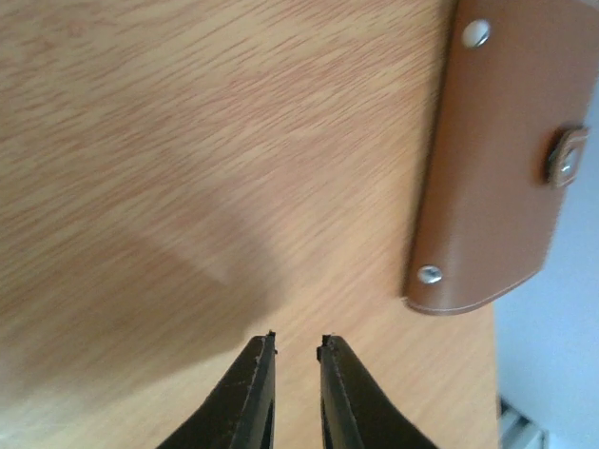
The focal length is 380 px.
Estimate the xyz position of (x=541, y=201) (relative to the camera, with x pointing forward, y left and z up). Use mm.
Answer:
(139, -90, 9)

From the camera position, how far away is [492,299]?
0.473 feet

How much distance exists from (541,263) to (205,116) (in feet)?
0.496

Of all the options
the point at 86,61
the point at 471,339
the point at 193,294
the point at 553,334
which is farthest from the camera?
the point at 553,334

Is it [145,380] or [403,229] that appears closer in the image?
[145,380]

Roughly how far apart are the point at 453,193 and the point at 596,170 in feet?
0.321

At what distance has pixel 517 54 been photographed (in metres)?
0.103

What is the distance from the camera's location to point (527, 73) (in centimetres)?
10.8

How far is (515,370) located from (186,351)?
0.307 metres

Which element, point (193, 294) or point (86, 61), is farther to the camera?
point (193, 294)

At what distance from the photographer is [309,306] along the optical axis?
0.110 meters

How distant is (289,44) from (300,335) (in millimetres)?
79

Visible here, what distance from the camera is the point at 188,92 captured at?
7.2 centimetres

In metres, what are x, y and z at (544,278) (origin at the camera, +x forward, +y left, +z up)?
(0.222, -0.145, -0.032)

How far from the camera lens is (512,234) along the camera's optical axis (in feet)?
0.446

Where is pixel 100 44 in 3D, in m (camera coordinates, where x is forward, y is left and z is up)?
(0.062, 0.033, 0.030)

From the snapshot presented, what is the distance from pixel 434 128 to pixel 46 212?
0.345 ft

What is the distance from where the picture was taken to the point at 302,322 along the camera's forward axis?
11.1 cm

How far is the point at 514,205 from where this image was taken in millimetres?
130

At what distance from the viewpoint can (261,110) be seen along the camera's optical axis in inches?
3.23

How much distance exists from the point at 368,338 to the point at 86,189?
102 mm

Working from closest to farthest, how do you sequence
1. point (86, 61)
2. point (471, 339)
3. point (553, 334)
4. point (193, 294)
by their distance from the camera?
point (86, 61) → point (193, 294) → point (471, 339) → point (553, 334)

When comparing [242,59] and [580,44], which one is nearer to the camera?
[242,59]
